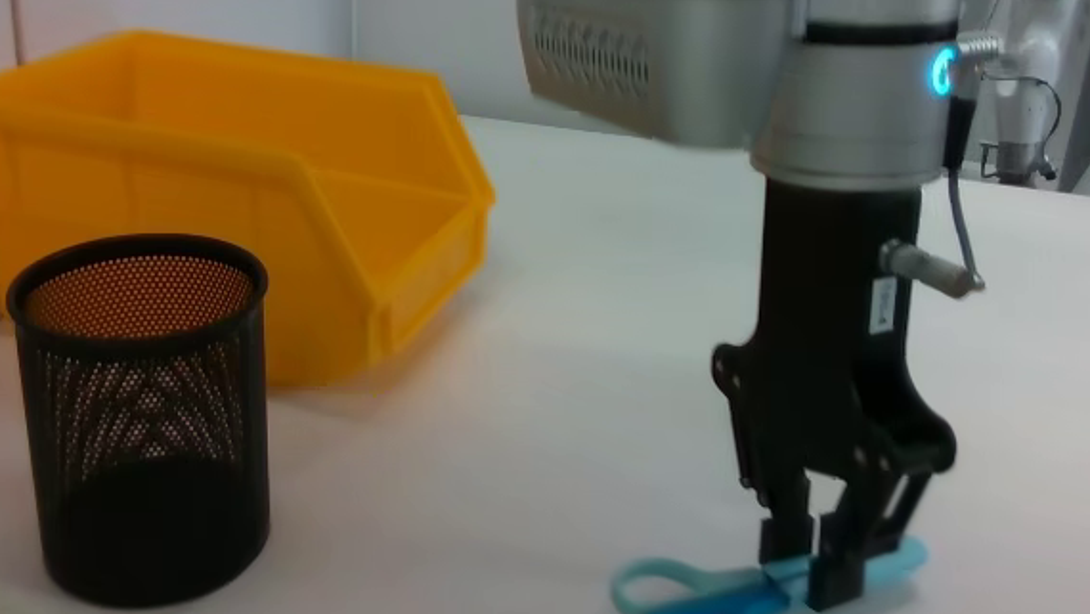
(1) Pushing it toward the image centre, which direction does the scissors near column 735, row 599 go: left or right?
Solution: Left
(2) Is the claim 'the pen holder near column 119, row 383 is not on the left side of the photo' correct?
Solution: No
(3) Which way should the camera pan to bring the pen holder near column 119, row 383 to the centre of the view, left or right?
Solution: Left
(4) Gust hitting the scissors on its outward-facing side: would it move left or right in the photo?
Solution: Left
